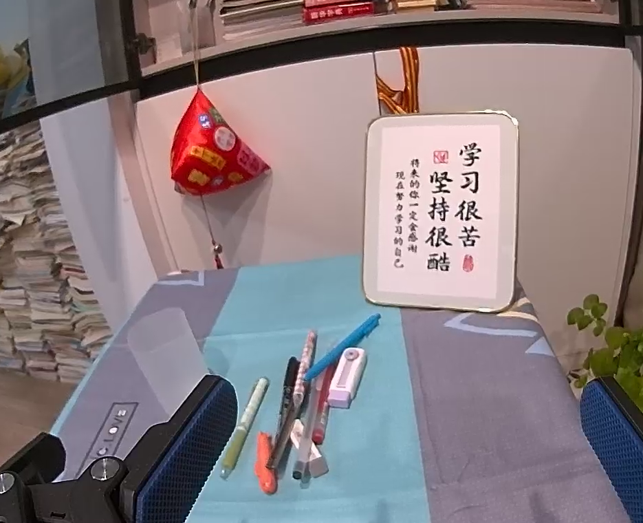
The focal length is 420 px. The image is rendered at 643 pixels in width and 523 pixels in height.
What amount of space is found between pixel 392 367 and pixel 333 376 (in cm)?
6.2

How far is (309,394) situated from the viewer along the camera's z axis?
414 mm

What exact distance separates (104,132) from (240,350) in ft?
1.928

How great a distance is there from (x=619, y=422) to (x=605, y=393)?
0.012m

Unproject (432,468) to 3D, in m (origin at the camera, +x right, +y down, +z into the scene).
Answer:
(0.083, 0.169, 0.308)

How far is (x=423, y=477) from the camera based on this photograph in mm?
303

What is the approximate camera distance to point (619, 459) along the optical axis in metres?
0.071

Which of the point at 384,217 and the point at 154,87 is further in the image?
the point at 154,87

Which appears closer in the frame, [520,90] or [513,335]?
[513,335]

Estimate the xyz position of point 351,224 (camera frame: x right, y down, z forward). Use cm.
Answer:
(6.0, -7.5, 86.2)

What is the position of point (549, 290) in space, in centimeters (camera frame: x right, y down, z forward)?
(51.3, 6.7, 86.2)

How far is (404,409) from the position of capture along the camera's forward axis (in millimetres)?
375

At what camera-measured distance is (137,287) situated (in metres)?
0.957

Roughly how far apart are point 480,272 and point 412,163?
15.7 centimetres

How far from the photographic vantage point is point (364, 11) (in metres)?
0.683

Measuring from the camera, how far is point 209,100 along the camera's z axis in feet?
2.563

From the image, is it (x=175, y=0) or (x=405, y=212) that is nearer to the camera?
(x=405, y=212)

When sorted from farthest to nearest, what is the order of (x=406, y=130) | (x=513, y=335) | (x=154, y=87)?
(x=154, y=87), (x=406, y=130), (x=513, y=335)

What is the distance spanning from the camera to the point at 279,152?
0.813m

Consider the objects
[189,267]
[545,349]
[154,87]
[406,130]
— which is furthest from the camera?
[189,267]

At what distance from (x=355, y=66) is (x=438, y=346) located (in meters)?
0.529

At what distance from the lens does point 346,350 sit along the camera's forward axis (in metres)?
0.448

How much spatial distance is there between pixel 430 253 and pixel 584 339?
2.303ft
